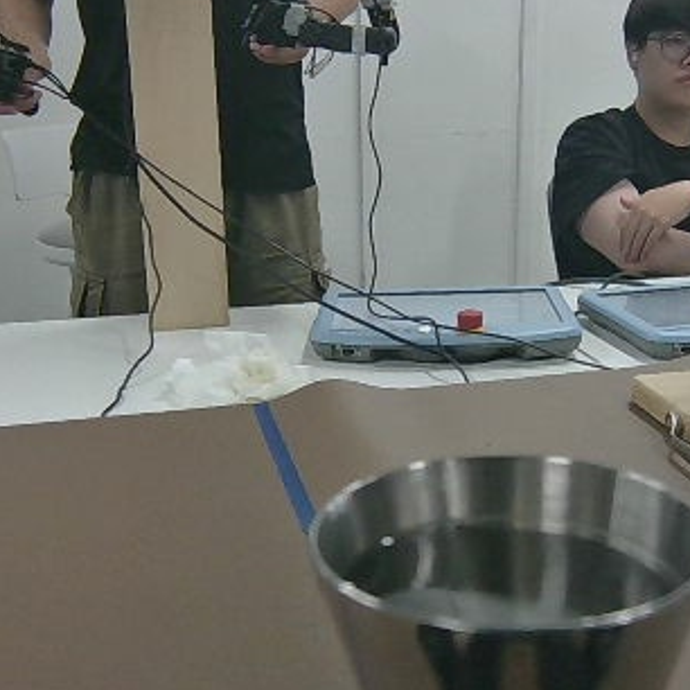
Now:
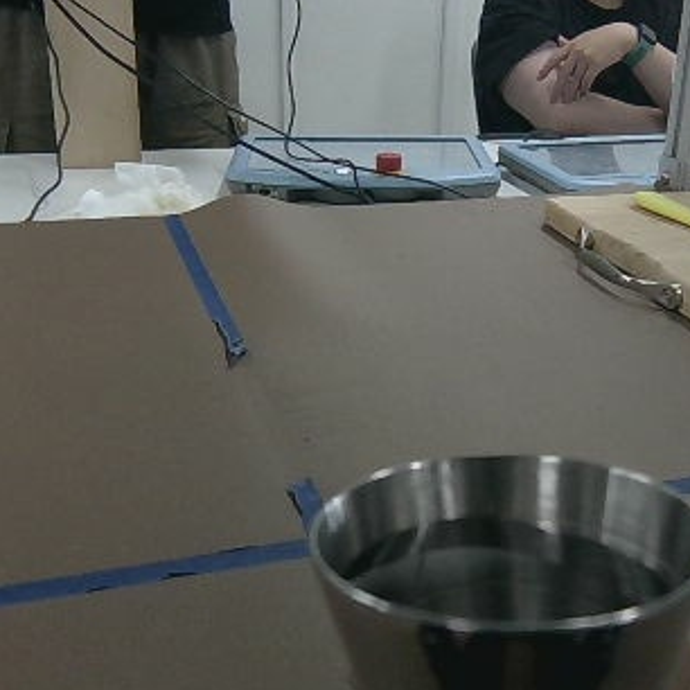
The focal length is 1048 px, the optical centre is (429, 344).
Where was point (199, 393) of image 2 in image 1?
[292, 620]
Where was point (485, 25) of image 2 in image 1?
[560, 167]
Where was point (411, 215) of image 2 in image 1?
[497, 396]
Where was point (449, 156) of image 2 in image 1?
[528, 308]
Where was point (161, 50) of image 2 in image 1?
[248, 211]
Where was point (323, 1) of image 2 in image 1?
[401, 145]
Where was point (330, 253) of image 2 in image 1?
[417, 444]
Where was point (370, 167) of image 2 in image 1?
[452, 325]
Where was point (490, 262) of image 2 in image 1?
[578, 451]
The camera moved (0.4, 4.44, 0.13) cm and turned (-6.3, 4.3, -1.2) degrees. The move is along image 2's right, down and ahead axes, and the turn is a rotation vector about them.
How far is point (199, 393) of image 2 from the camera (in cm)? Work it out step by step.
In image 1: (292, 620)
Lens distortion: small
Without the rotation = (292, 620) rotated by (6.3, -4.3, 1.2) degrees = (210, 499)
Parallax in y = 499 - 393 = 106 px
Pixels from centre = 499 - 344 = 155 px
Depth = (focal length * move down - pixels from centre * move ahead) / parallax = (1048 * 4.44 - 155 * 0.13) / 106 = (4653.12 - 20.15) / 106 = 4632.97 / 106 = 43.7 cm
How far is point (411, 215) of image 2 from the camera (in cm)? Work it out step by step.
In image 1: (497, 396)
Lens distortion: small
Without the rotation = (497, 396) rotated by (6.3, -4.3, 1.2) degrees = (418, 281)
Parallax in y = 281 - 215 = 66 px
Pixels from centre = 281 - 344 = -63 px
Depth = (focal length * move down - pixels from centre * move ahead) / parallax = (1048 * 4.44 - (-63) * 0.13) / 66 = (4653.12 - (-8.19)) / 66 = 4661.31 / 66 = 70.6 cm
